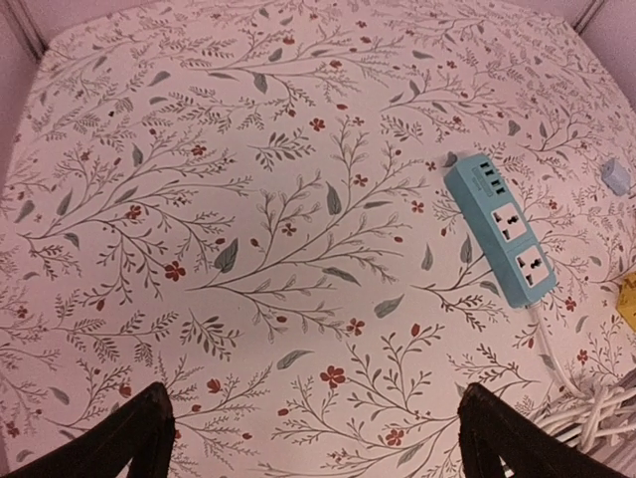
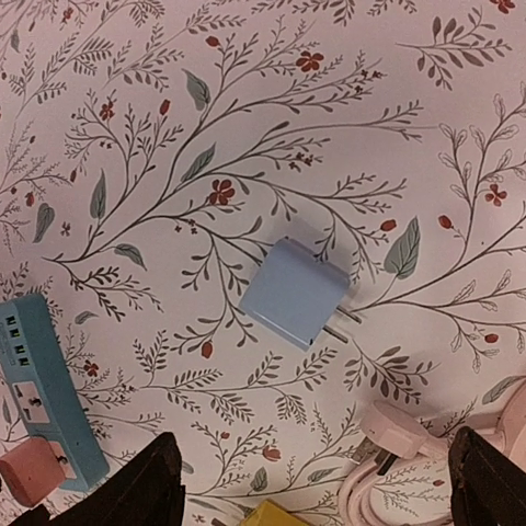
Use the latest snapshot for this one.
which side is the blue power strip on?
Left
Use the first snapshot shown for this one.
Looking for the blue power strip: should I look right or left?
Right
